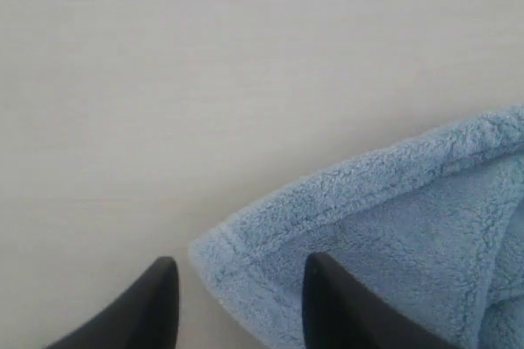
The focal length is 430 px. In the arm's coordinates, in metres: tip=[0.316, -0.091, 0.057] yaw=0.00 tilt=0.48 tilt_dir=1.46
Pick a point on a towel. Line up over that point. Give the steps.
Towel: pixel (419, 215)
Going straight down, the gripper lands at: (237, 286)
Offset right in the image ≈ 0.078 m
Offset up in the image ≈ 0.029 m
Image right, in the arm's axes = (cos(yaw), sin(yaw)) = (cos(0.00), sin(0.00)) = (1.000, 0.000)
Image up, in the arm's axes = (-sin(yaw), cos(yaw)) = (0.000, 1.000)
Move = offset right × image right + offset up × image up = 0.078 × (1.000, 0.000) + 0.029 × (0.000, 1.000) = (0.078, 0.029) m
Target = tip + move = (0.316, -0.091) + (0.078, 0.029) = (0.394, -0.062) m
Length of the move = √(0.078² + 0.029²) = 0.083 m
Already lined up (within 0.02 m)? 0.083 ≥ 0.02, so no
